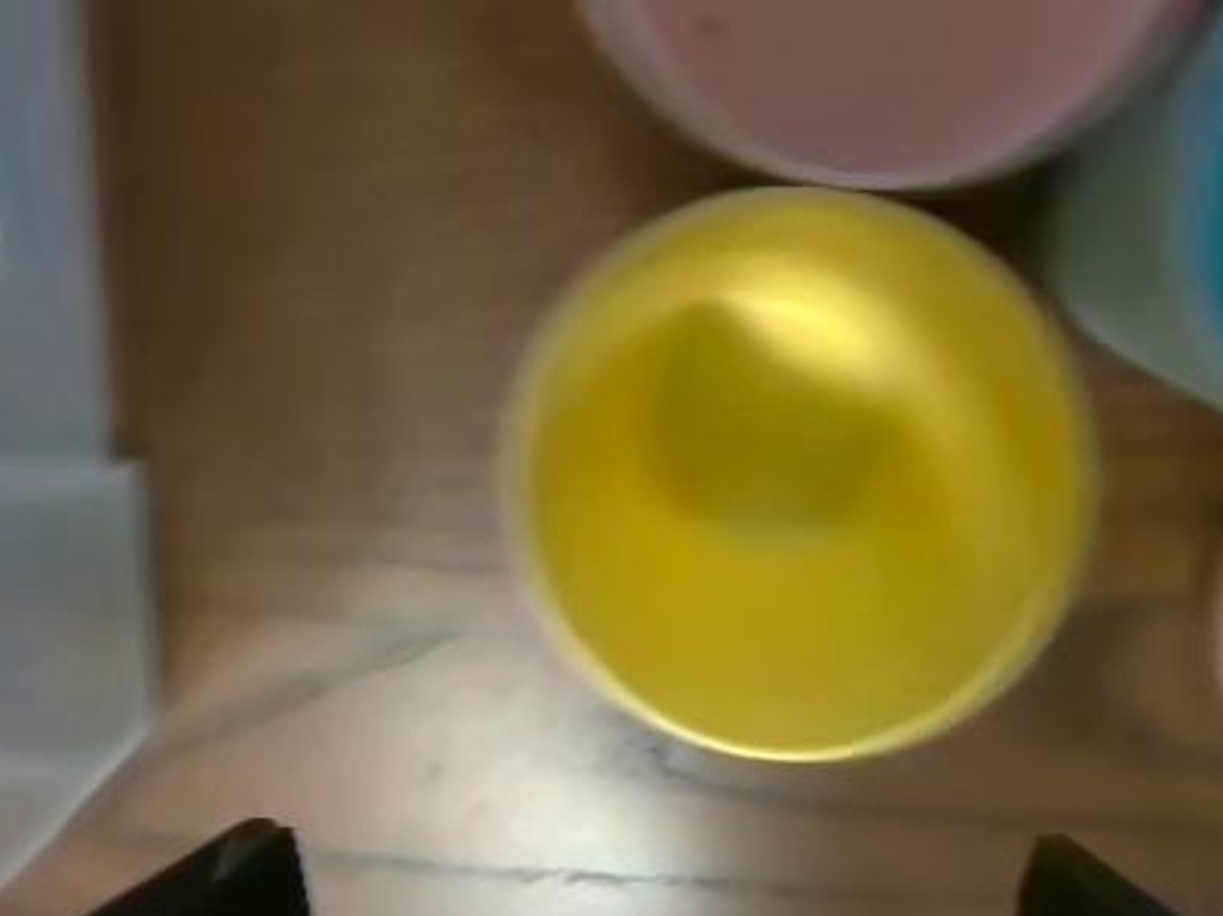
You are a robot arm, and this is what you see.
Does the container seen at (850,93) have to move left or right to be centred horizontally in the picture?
left
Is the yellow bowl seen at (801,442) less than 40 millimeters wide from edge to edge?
no
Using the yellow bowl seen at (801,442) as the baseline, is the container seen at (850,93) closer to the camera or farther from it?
closer
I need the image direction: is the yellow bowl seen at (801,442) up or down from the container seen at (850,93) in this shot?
down
